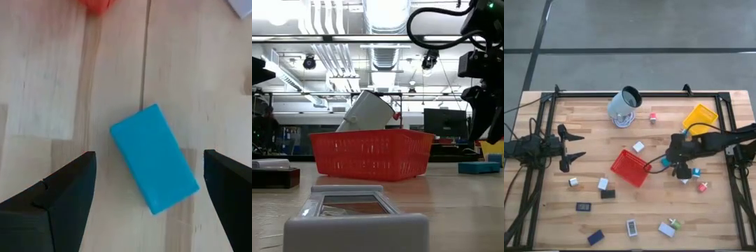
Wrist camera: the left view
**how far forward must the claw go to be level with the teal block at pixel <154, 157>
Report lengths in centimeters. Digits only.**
3.0

